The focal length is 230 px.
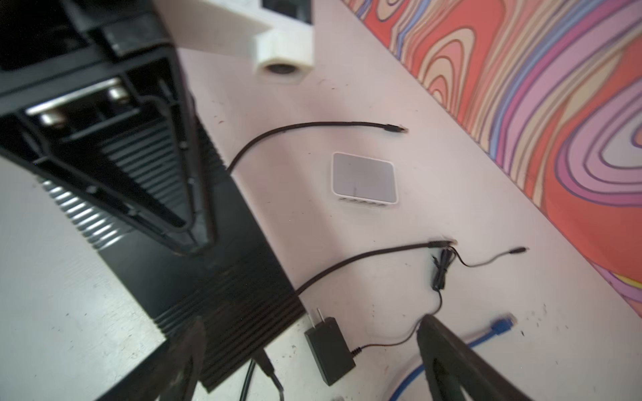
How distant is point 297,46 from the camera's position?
0.404ft

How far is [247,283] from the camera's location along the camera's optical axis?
124mm

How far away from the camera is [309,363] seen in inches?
9.83

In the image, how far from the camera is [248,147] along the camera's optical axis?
33.3 centimetres

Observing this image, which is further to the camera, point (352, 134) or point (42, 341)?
point (352, 134)

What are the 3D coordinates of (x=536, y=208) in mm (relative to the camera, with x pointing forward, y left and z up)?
(421, -429, -15)

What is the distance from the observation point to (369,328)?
27.6 cm

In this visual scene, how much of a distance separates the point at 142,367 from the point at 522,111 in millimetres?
593

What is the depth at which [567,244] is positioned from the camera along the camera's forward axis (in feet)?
1.325

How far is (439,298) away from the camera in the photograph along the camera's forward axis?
31.0cm

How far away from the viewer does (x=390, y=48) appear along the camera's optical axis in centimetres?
53.9

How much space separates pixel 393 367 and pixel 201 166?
29.8 cm

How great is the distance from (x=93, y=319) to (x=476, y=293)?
47.0cm

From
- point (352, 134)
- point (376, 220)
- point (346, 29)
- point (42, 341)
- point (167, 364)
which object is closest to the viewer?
point (167, 364)

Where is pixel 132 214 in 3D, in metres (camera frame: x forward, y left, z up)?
(0.097, 0.076, -0.006)

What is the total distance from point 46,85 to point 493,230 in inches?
19.99

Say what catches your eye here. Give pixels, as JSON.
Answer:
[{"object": "blue cable", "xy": [504, 326]}]

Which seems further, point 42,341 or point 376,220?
point 376,220
